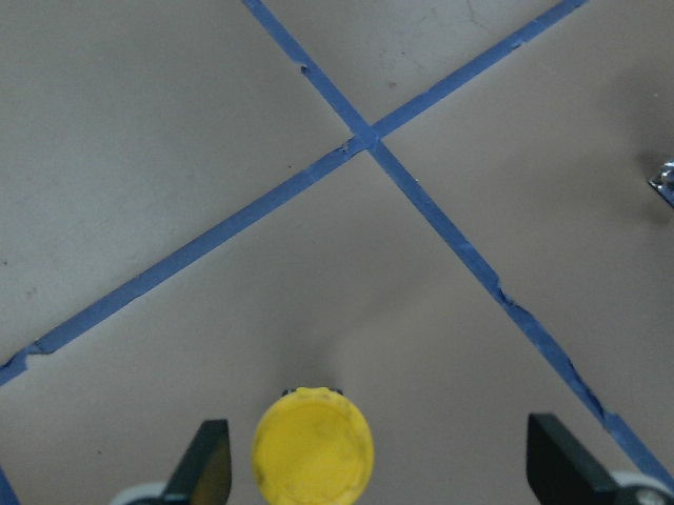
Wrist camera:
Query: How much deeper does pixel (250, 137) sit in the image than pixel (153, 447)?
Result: Approximately 1.9 inches
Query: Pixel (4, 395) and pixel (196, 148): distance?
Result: Approximately 6.0 inches
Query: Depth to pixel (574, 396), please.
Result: Approximately 9.2 inches
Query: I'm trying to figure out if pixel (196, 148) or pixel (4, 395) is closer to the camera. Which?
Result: Pixel (4, 395)
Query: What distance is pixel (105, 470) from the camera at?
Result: Approximately 8.7 inches
